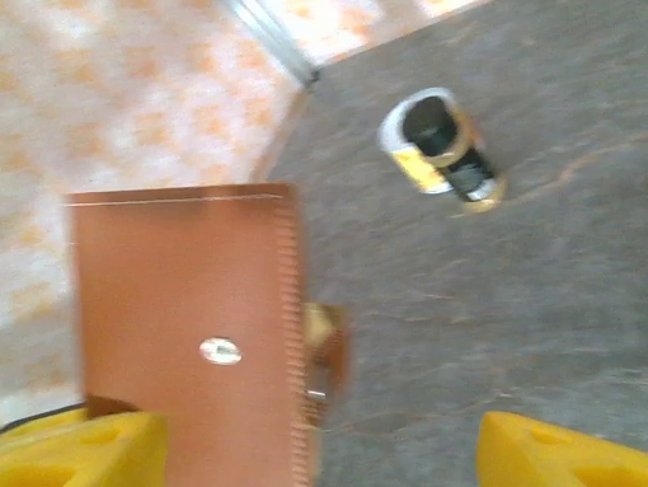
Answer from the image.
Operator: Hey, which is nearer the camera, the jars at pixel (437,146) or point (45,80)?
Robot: The jars at pixel (437,146)
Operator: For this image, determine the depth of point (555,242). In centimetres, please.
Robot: 35.9 centimetres
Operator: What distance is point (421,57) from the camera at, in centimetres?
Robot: 63.0 centimetres
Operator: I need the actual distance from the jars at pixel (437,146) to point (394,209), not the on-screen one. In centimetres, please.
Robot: 13.7 centimetres
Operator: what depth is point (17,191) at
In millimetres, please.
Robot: 607 millimetres
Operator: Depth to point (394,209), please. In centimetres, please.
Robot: 49.9 centimetres
